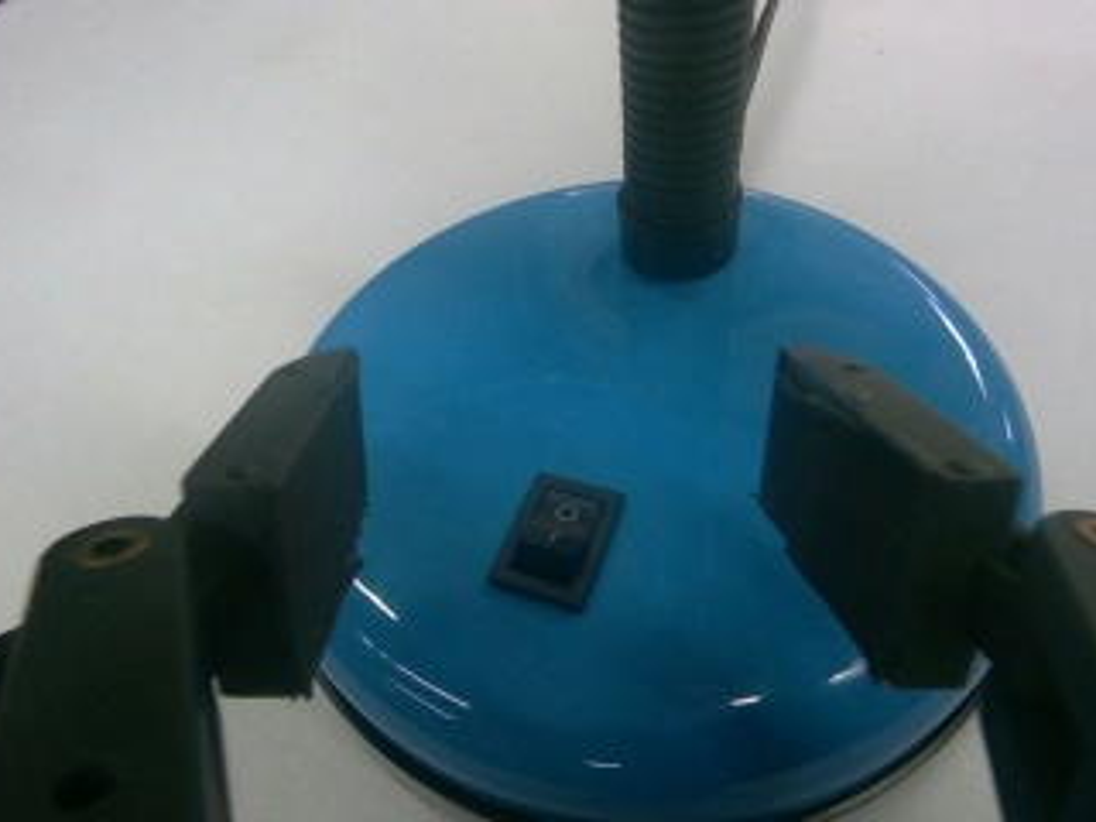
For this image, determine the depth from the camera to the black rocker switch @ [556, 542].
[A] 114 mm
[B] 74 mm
A
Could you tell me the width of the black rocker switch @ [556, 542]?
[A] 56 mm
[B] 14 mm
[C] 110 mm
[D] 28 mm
B
